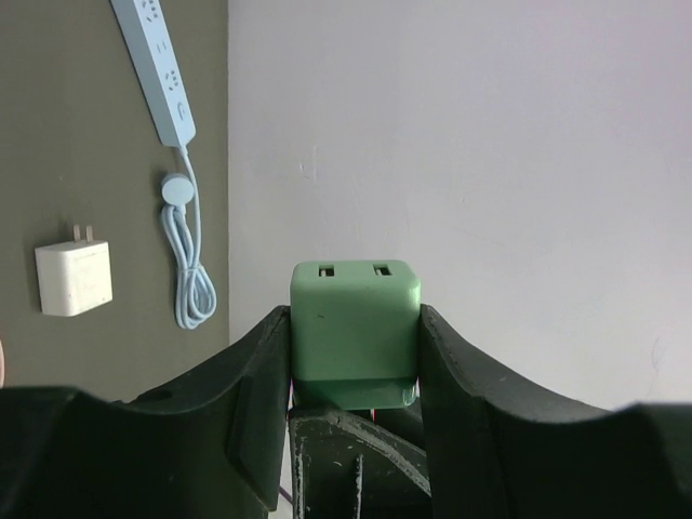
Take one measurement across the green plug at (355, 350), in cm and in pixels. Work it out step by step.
True size ≈ 4.8 cm
Edge pixels: (355, 261), (355, 409)
Apparent size = 409 - 261 = 148 px
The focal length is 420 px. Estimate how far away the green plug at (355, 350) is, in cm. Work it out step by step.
Depth = focal length · true size / apparent size = 420 · 4.8 / 148 = 13.6 cm
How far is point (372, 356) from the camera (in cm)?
13.0
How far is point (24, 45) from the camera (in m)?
0.33
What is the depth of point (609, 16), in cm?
64.3
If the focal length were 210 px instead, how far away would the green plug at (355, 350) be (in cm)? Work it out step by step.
Depth = focal length · true size / apparent size = 210 · 4.8 / 148 = 6.8 cm
